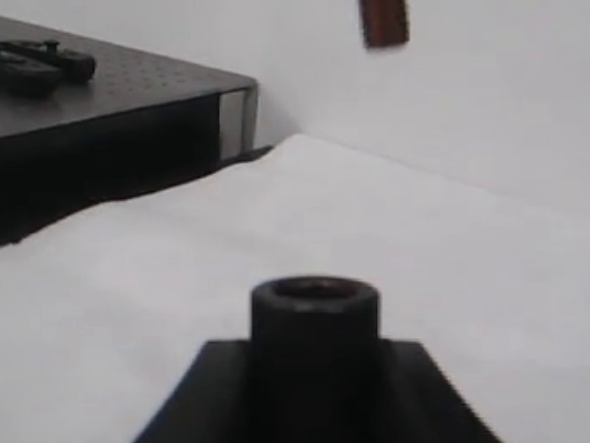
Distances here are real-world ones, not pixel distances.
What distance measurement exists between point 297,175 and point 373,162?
0.295ft

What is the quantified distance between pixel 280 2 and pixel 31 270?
41.9cm

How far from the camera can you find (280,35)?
0.839m

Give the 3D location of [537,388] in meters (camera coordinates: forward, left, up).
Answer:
(0.467, -0.132, -0.090)

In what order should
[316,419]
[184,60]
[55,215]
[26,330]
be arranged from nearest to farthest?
[316,419] → [26,330] → [55,215] → [184,60]

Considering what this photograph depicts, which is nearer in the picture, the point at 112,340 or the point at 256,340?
the point at 256,340

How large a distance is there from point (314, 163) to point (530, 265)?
0.243 metres

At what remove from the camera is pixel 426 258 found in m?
0.619

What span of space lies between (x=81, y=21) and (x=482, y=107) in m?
0.483

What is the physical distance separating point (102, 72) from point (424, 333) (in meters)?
0.448

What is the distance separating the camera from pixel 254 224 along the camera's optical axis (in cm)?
64.1

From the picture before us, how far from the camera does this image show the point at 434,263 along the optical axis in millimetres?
611

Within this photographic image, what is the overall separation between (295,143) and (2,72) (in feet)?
0.931

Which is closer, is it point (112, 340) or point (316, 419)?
point (316, 419)

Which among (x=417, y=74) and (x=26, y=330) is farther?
(x=417, y=74)

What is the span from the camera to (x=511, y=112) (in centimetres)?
73.9

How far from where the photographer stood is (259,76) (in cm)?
86.4

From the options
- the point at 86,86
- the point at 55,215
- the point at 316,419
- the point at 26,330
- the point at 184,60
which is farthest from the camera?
the point at 184,60

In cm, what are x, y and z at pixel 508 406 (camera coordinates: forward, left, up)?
(44.7, -11.1, -9.5)

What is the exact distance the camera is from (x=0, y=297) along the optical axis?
19.17 inches

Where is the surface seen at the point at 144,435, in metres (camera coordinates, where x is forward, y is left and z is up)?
(0.091, 0.016, -0.022)

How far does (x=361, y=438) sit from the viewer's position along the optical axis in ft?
0.373

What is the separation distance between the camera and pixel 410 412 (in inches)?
3.73
